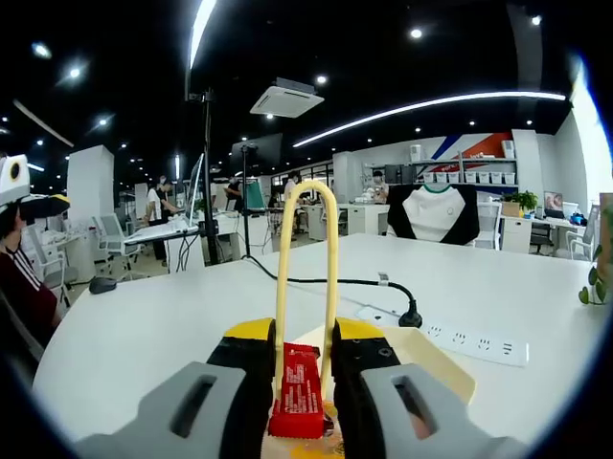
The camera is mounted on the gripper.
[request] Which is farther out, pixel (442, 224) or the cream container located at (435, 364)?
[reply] I'd go with pixel (442, 224).
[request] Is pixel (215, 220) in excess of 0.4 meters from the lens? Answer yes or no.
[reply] yes
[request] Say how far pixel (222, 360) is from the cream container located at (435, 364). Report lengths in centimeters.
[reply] Just about 20.0 centimeters.
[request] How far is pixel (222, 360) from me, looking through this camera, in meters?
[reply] Its depth is about 0.061 meters.
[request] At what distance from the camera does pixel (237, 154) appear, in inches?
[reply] Estimated at 71.1 inches.
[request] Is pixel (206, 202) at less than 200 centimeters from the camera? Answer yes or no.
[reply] yes
